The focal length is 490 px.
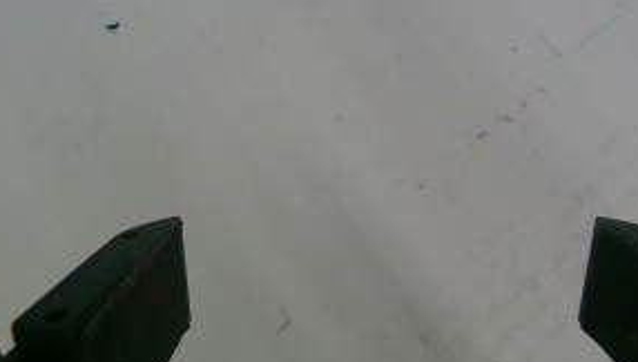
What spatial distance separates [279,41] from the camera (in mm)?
205

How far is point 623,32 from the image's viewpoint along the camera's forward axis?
7.62 inches

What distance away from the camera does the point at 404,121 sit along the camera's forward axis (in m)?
0.195

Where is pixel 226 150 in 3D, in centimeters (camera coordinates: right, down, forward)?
(-3.7, -1.2, 19.9)

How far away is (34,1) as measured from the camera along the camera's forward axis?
21.8 centimetres

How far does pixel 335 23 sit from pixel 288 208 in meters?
0.079

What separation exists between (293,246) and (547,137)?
0.109 meters

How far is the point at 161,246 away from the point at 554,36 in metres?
0.179

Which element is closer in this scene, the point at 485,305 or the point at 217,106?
the point at 485,305

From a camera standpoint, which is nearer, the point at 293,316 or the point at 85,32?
the point at 293,316

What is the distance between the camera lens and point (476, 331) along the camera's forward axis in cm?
17.9

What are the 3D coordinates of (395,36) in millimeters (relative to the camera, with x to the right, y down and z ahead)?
(32, -58, 201)

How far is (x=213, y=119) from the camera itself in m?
0.202

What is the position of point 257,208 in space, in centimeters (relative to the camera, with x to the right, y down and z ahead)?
(-2.4, 1.1, 19.4)

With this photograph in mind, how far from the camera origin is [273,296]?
7.39 inches

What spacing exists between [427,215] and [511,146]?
43 mm

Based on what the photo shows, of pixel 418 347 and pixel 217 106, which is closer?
pixel 418 347

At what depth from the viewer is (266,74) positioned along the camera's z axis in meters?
0.203

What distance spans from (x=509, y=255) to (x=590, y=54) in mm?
87

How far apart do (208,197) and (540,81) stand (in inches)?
5.55

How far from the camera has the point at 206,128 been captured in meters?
0.201
